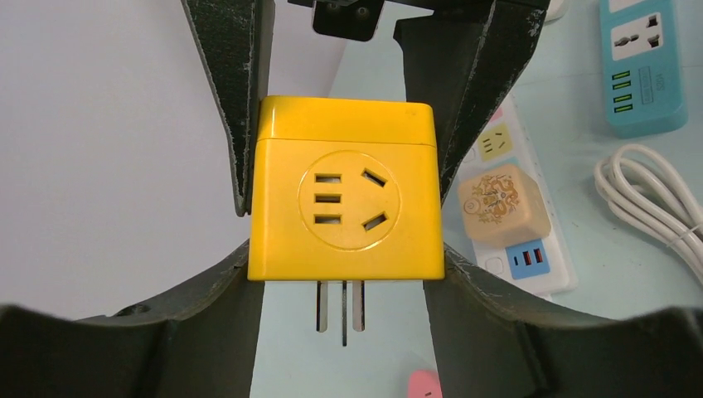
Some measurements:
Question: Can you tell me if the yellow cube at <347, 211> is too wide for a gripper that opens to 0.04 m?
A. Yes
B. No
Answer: A

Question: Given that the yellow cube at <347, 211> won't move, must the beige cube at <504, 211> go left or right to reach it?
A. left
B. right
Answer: A

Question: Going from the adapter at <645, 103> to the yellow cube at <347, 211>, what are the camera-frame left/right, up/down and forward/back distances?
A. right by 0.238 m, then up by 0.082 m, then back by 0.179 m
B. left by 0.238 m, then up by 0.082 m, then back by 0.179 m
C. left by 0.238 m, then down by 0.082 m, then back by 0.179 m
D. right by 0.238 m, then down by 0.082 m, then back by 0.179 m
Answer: C

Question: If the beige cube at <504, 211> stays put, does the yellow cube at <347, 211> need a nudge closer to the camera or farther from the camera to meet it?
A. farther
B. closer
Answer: A

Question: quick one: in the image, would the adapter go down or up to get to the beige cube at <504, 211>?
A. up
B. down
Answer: B

